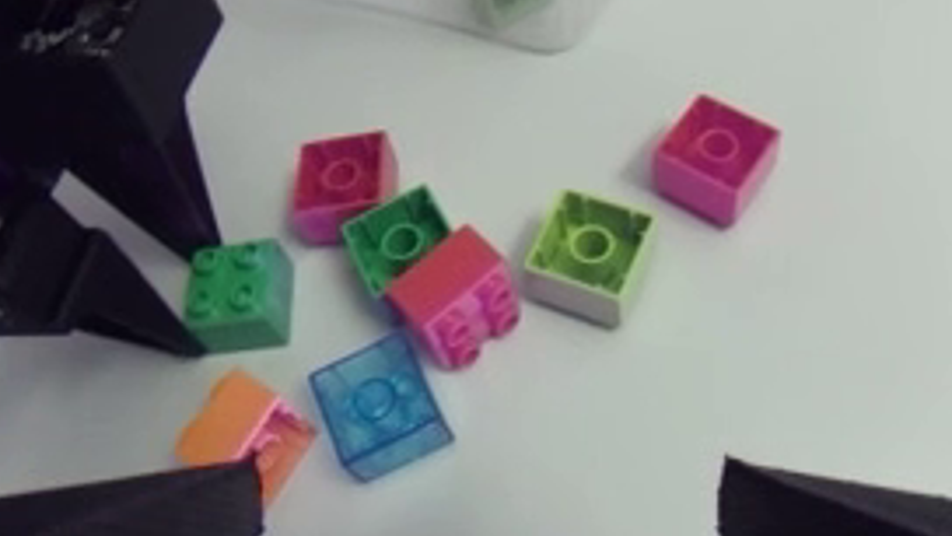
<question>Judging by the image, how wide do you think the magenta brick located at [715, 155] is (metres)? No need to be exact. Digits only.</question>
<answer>0.04</answer>
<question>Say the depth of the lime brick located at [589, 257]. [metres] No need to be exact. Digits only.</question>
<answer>0.25</answer>
